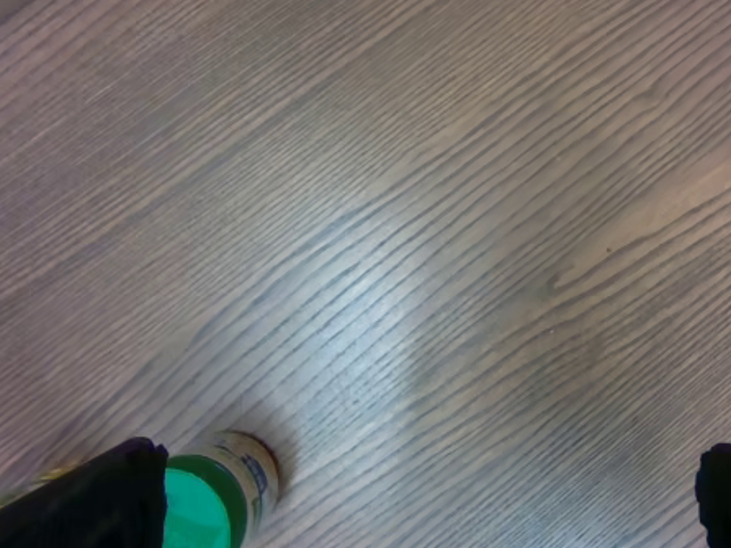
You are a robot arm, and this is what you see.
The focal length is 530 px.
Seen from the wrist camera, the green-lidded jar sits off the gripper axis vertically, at 5.5 inches down.
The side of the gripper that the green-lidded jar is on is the left.
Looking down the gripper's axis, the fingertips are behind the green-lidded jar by 5.3 inches.
